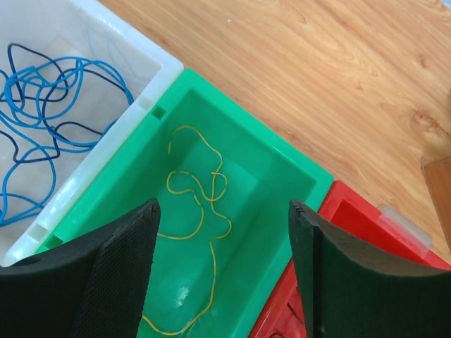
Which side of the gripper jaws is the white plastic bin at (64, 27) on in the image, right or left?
Left
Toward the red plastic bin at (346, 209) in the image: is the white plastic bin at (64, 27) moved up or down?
Down
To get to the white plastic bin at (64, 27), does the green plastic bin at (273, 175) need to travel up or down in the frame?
Up
